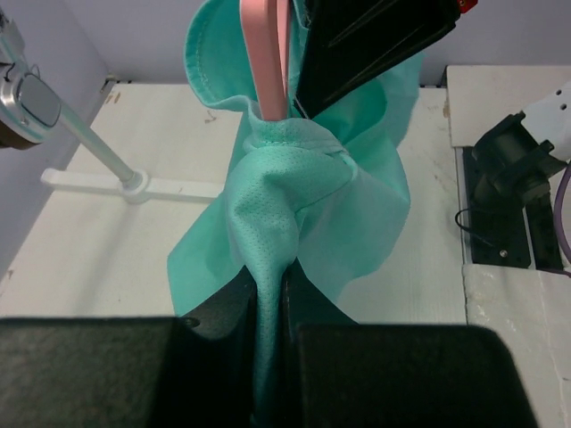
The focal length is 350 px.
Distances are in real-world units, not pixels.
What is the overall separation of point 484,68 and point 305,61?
62.1 centimetres

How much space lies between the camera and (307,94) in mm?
175

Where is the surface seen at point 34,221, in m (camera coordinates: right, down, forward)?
(-0.454, 0.008, 0.607)

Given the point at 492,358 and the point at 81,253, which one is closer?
the point at 492,358

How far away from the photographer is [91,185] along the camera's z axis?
61.0 centimetres

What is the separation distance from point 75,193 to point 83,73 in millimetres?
287

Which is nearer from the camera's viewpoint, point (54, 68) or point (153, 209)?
point (153, 209)

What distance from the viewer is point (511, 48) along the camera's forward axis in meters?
0.60

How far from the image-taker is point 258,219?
10.6 cm

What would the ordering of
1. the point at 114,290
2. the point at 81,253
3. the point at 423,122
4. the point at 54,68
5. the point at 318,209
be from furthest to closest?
the point at 54,68 → the point at 423,122 → the point at 81,253 → the point at 114,290 → the point at 318,209

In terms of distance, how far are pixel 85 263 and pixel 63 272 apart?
3.6 centimetres

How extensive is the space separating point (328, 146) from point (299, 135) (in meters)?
0.02

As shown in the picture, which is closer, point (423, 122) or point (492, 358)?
point (492, 358)

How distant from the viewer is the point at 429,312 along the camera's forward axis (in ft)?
1.48

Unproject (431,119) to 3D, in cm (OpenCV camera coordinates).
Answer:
(24.7, -17.2, 60.9)

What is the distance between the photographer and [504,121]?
392 millimetres

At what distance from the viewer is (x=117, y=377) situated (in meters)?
0.03

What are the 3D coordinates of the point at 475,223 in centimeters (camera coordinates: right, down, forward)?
(26.1, 0.9, 49.1)

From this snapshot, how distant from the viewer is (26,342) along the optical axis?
33 millimetres

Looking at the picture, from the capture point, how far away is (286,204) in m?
0.12

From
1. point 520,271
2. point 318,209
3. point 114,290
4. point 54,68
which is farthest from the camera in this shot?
point 54,68

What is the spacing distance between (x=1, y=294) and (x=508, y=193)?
29.11 inches

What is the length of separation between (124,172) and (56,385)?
1.928ft
